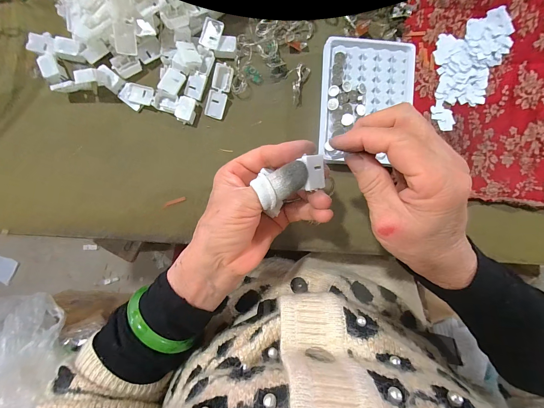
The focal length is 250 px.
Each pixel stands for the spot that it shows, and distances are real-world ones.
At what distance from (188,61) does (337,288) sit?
11.81 inches

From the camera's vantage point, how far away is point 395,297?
1.035 feet

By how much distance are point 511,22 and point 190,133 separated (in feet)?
1.188

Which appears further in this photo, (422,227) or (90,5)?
(90,5)

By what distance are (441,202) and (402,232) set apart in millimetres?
30

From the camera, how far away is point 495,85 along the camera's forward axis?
28.2 centimetres

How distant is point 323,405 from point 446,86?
1.053ft

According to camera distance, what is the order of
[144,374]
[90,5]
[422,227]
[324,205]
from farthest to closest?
[90,5] > [144,374] > [324,205] > [422,227]

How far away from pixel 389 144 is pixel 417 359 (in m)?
0.160

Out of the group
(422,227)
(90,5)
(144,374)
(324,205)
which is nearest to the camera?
(422,227)

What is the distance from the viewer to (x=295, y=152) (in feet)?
0.656

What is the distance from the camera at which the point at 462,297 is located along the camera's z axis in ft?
0.873

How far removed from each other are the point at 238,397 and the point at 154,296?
0.368ft

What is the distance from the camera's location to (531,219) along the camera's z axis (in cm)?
31.8

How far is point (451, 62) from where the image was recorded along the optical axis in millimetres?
277

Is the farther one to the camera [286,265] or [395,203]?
[286,265]

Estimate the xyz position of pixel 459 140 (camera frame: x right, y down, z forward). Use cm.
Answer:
(21.1, -7.2, 28.5)

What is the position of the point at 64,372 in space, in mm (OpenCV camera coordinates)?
(-184, 150, 225)

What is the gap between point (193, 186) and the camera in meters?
0.283

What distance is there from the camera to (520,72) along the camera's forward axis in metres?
0.276

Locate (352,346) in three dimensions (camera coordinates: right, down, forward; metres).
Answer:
(0.061, 0.109, 0.194)

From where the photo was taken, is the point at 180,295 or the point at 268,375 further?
the point at 180,295

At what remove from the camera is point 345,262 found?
1.184 ft
